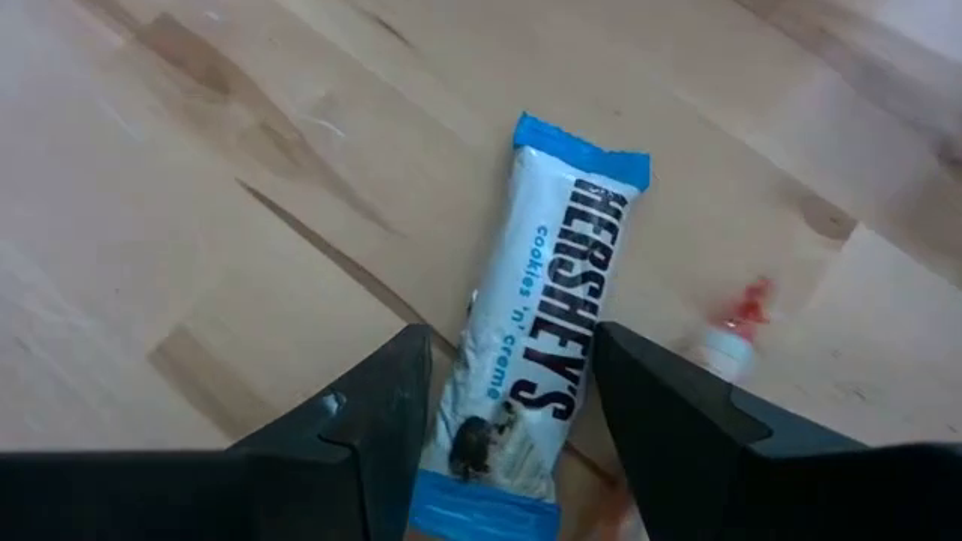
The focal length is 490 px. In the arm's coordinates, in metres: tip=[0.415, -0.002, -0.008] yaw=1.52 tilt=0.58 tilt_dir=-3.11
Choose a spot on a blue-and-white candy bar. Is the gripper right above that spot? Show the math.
Blue-and-white candy bar: at (549, 353)
Going straight down, the gripper lands at: (524, 350)
Gap right in the picture ~ 0.004 m
Gap up in the picture ~ -0.001 m
Picture right, in the arm's axes = (cos(yaw), sin(yaw)) = (cos(1.52), sin(1.52)) = (0.051, 0.999)
Picture up, in the arm's axes = (-sin(yaw), cos(yaw)) = (-0.999, 0.051)
Move = gap right * picture right + gap up * picture up = 0.004 * (0.051, 0.999) + (-0.001) * (-0.999, 0.051) = (0.001, 0.004) m
Target = tip + move = (0.415, -0.002) + (0.001, 0.004) = (0.416, 0.002) m
Distance to move = sqrt(0.001**2 + 0.004**2) = 0.004 m
Lined up (within 0.02 m)? 0.004 < 0.02, so yes
